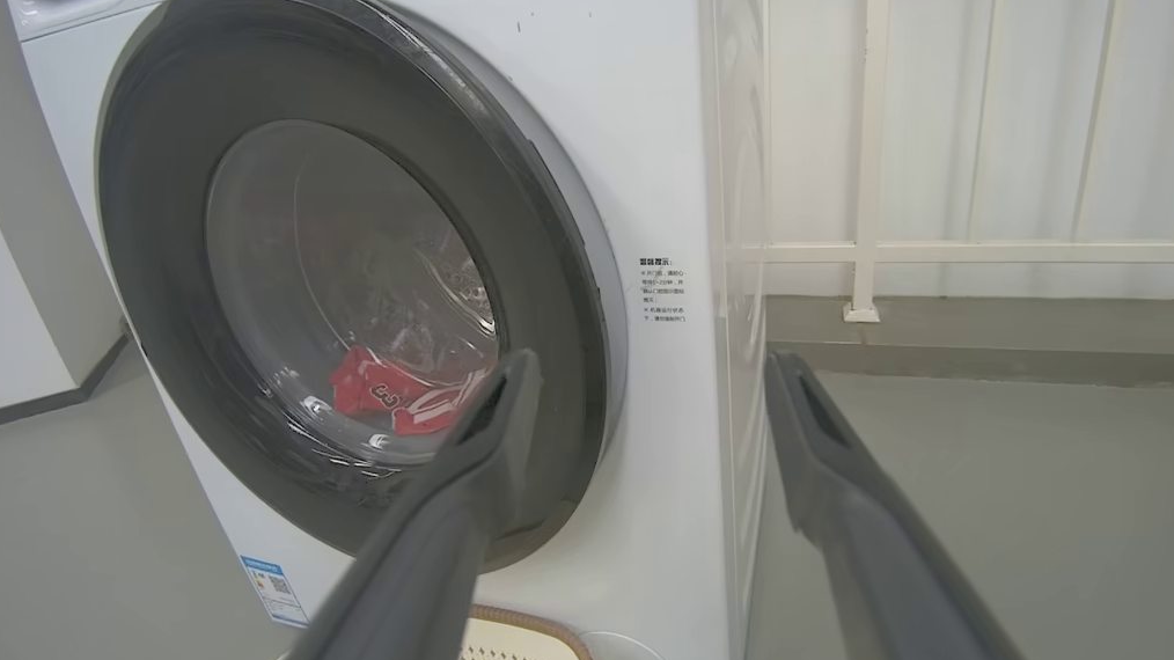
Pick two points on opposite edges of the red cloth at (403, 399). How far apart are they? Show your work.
Real size: about 6.5 cm
Edges: (398, 433), (409, 370)
Apparent size = sqrt((409 - 398)^2 + (433 - 370)^2) = 64 px
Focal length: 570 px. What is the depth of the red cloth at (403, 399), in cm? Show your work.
Distance from the camera = focal length * real size / apparent size = 570 * 6.5 / 64 = 57.9 cm
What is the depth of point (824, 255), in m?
1.29
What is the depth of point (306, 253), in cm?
54.0
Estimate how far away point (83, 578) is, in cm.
86.8
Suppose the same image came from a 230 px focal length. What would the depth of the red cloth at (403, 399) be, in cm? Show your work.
Distance from the camera = focal length * real size / apparent size = 230 * 6.5 / 64 = 23.4 cm
